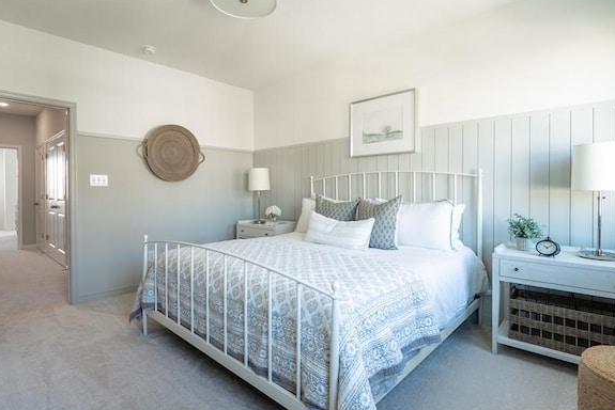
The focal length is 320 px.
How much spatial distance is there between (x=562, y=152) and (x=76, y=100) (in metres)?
4.28

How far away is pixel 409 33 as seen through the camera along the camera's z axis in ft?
9.78

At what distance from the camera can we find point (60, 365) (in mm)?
2005

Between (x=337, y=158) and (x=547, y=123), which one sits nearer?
(x=547, y=123)

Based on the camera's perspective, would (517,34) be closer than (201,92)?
Yes

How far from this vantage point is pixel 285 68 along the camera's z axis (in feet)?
12.7

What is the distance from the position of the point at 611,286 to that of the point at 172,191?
3953mm

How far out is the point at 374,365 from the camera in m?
1.36

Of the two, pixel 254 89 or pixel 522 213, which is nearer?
pixel 522 213

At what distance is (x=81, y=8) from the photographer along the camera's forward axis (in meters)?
2.54

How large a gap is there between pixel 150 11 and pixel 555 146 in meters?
3.35

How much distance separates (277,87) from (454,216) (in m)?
2.91

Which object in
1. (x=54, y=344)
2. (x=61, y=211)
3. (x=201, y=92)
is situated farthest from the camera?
(x=61, y=211)

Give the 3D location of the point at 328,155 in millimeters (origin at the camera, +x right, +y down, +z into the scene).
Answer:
(249, -583, 3735)

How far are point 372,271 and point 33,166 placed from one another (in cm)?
735

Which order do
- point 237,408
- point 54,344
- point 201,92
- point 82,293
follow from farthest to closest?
1. point 201,92
2. point 82,293
3. point 54,344
4. point 237,408

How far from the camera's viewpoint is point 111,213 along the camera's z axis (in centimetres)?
337

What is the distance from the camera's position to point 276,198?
14.5 feet

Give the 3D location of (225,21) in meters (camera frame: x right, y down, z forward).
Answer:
(-0.72, -1.60, 2.76)

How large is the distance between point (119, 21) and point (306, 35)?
1.66 m

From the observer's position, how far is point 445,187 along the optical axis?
9.54ft

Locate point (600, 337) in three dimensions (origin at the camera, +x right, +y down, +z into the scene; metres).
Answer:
(1.70, 0.77, 1.88)

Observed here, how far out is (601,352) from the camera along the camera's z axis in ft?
3.97
